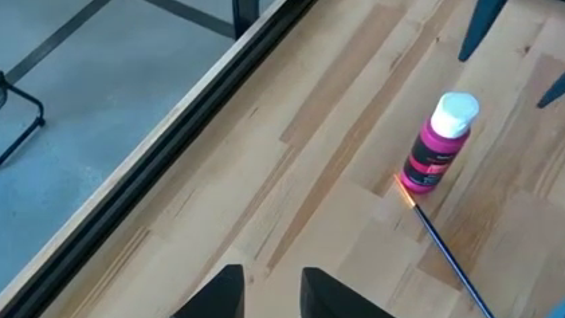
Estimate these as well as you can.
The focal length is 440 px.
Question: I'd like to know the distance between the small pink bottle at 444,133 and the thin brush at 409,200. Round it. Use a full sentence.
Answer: The segment joining the small pink bottle at 444,133 and the thin brush at 409,200 has a length of 3 in.

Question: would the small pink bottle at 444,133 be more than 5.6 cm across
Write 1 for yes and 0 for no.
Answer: 0

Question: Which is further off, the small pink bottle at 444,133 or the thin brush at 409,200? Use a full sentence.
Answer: Seen from the camera, of the small pink bottle at 444,133 and the thin brush at 409,200 the further one is the thin brush.

